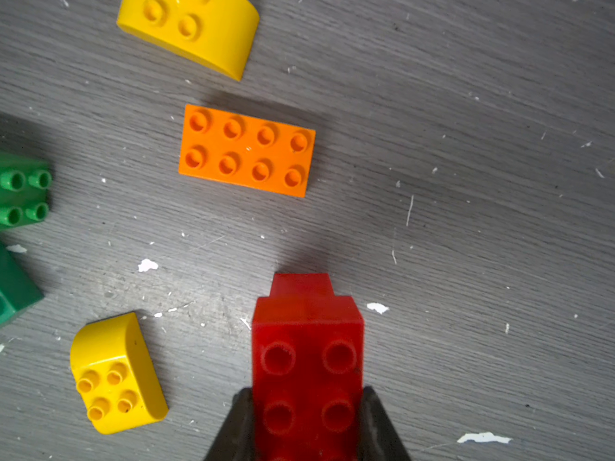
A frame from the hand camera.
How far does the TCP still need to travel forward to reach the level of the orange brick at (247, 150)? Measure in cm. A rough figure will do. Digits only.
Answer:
8
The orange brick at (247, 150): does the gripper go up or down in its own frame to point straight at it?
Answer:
up
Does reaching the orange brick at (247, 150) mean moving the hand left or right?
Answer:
left
